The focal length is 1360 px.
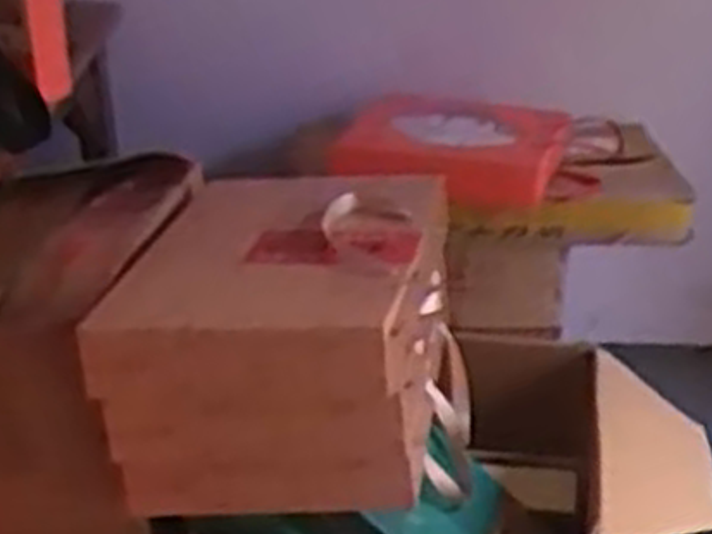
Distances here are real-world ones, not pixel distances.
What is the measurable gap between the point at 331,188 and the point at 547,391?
17.88 inches

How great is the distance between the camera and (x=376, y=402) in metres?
1.370

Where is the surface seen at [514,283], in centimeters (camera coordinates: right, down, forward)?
(28.5, 3.0, 244.5)

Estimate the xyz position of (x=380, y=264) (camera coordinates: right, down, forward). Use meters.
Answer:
(0.027, -0.002, 1.504)

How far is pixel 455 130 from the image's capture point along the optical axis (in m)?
2.496

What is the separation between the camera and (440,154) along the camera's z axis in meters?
2.470

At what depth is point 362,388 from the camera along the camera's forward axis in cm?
136.0

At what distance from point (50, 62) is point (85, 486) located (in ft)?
2.565

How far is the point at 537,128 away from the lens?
8.609 ft

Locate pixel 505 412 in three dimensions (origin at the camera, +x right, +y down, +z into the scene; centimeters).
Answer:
(21.3, 20.6, 191.5)

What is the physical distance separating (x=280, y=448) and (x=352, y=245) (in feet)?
0.905

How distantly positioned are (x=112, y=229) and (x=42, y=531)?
359 mm

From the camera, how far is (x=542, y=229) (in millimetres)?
2386

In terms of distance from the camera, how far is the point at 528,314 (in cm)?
245.9

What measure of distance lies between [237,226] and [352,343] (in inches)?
14.27

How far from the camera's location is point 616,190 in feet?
8.571

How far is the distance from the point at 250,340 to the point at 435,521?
439 millimetres

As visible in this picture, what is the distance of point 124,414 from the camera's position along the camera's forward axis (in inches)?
54.95
